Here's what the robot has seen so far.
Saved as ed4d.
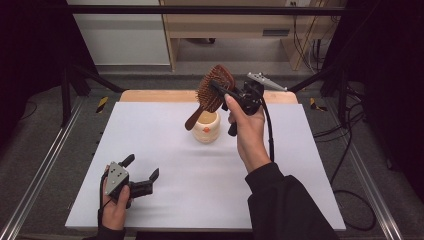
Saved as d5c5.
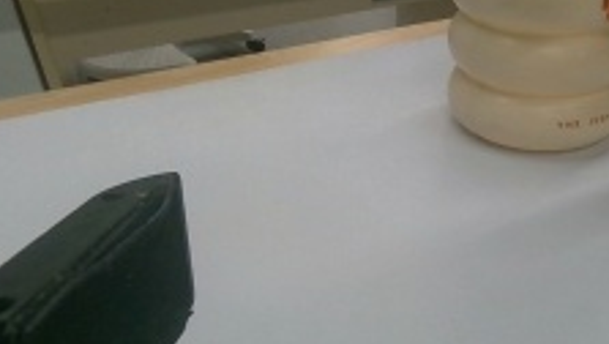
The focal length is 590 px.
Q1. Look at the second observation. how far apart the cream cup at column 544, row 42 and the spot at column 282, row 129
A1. 6.1 inches

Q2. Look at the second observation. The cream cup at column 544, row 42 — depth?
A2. 10.5 inches

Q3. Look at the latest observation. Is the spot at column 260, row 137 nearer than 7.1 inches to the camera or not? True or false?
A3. false

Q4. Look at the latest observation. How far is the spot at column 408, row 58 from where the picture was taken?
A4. 17.0 inches

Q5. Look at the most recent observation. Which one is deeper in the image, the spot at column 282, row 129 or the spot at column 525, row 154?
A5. the spot at column 282, row 129

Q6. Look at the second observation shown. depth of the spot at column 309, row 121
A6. 14.0 inches

